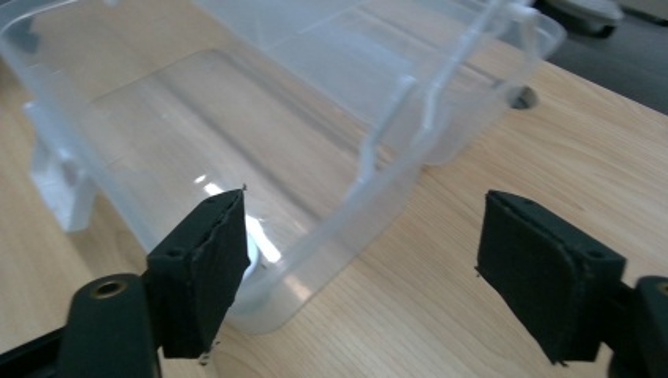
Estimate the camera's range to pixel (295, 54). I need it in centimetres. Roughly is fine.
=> Somewhere near 40 cm.
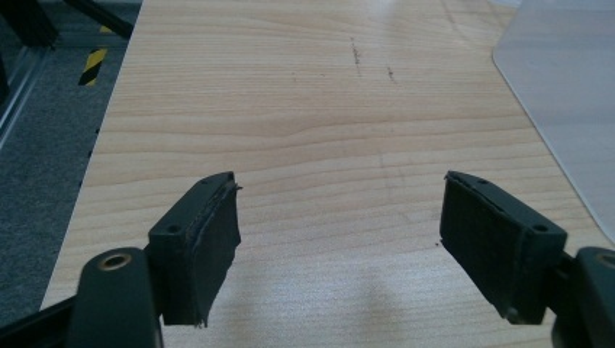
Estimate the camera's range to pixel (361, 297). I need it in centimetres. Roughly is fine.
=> Somewhere near 12 cm.
